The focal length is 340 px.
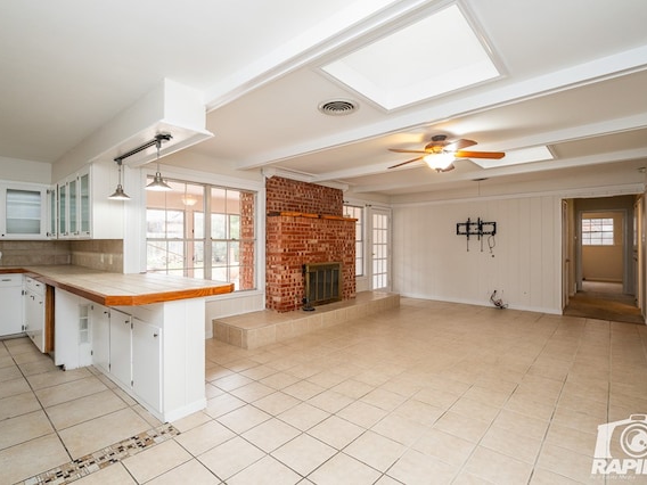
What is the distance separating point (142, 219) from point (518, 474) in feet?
14.3

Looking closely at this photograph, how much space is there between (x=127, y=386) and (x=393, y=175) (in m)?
5.02

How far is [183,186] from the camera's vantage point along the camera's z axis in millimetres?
4663

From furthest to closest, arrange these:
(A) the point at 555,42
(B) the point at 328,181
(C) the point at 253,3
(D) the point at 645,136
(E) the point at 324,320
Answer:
(B) the point at 328,181
(E) the point at 324,320
(D) the point at 645,136
(A) the point at 555,42
(C) the point at 253,3

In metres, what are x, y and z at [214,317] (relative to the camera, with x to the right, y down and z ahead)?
(-1.55, 1.06, 4.84)

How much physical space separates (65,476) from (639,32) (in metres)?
4.17

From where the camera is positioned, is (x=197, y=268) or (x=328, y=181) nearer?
(x=197, y=268)

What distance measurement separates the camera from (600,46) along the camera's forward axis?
2.13 m

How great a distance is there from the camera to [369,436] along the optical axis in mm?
2327

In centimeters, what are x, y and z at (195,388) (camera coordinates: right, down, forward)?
(-102, 116, 269)

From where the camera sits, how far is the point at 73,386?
3.09 meters

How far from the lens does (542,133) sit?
3724mm

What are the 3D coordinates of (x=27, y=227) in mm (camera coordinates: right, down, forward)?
(-4336, -226, 4966)

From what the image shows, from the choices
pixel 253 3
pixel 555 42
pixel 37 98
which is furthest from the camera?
pixel 37 98

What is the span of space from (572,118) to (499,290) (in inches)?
179

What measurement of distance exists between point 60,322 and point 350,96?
361 centimetres

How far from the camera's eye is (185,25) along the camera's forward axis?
195cm

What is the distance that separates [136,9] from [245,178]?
137 inches

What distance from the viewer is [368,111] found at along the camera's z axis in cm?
313

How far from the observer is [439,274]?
7933 mm

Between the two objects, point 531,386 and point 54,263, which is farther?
point 54,263

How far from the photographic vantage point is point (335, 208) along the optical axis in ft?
22.0

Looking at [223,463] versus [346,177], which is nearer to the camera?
[223,463]
